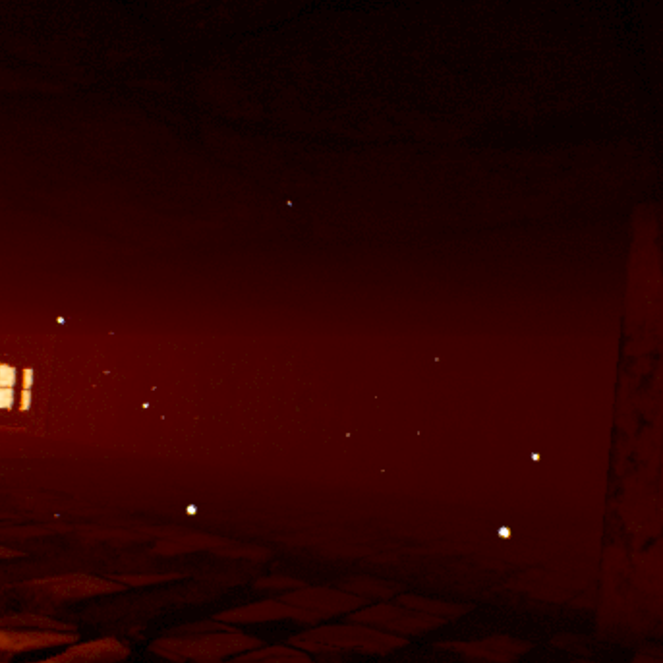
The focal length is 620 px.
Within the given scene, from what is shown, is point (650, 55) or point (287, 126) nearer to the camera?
point (650, 55)

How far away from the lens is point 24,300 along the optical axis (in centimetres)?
1093

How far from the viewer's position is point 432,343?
1017cm

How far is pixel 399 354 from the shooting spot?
10.5 metres

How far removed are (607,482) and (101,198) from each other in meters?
4.39

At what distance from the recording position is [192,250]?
6596mm

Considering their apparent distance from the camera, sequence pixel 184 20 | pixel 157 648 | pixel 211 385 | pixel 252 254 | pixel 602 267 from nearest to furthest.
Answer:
1. pixel 184 20
2. pixel 157 648
3. pixel 602 267
4. pixel 252 254
5. pixel 211 385

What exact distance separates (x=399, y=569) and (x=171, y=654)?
7.21ft

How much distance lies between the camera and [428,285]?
668 cm

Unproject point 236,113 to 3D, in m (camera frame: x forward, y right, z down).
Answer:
(3.40, -0.47, -1.09)

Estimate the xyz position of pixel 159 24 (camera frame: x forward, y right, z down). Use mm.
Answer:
(2792, -689, -1228)

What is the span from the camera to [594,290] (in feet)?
20.1

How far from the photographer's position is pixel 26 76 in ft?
10.5

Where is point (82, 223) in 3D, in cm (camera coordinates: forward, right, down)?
(606, -227, -94)

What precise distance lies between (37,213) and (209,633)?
4130mm

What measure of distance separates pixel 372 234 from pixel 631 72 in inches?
107

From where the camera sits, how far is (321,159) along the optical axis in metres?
3.82

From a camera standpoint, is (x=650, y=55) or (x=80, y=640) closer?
(x=650, y=55)

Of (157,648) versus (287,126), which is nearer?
(157,648)

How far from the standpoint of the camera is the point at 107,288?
8987 millimetres

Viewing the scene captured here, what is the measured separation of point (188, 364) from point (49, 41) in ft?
35.8

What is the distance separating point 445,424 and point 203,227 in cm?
550

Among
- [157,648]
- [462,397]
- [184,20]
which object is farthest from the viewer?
[462,397]
